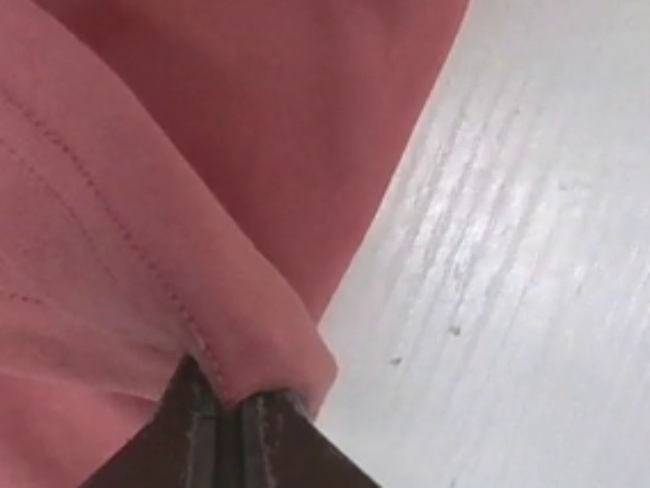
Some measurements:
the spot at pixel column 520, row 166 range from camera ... 8.5 in
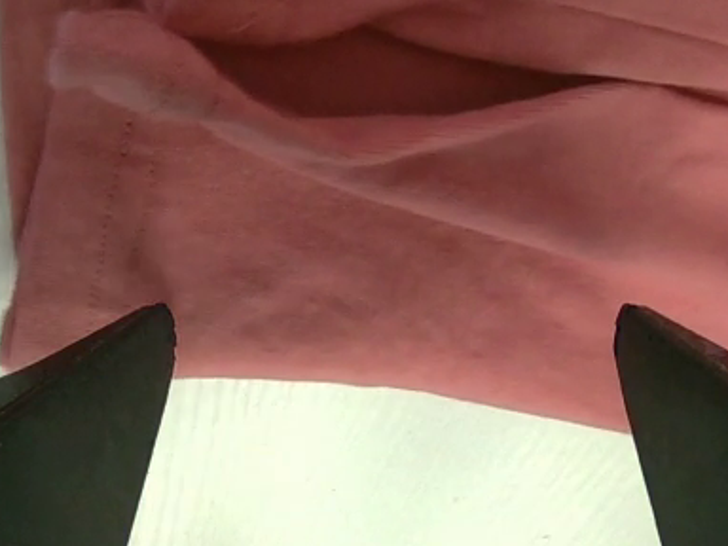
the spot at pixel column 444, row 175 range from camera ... 6.2 in
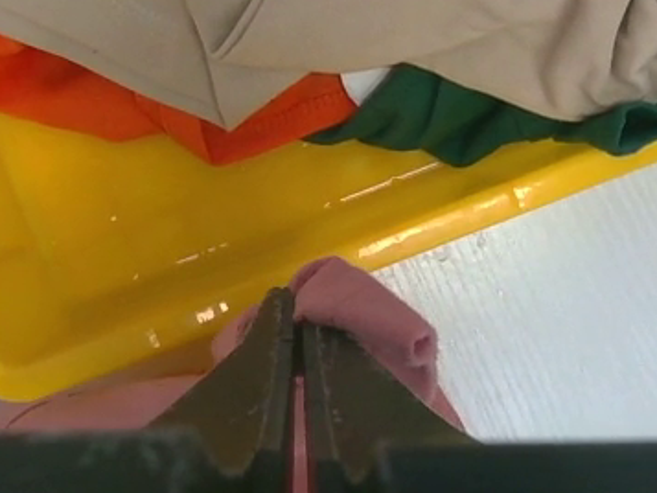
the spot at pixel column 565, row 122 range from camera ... 9.5 in
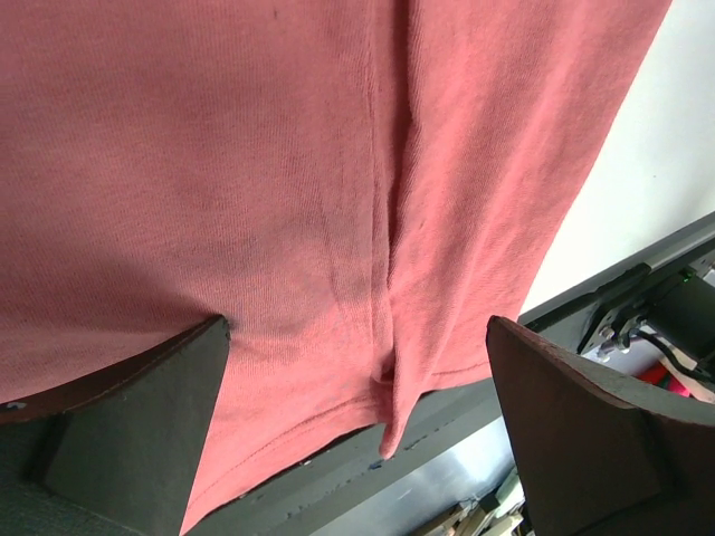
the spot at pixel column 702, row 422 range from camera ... 2.3 in
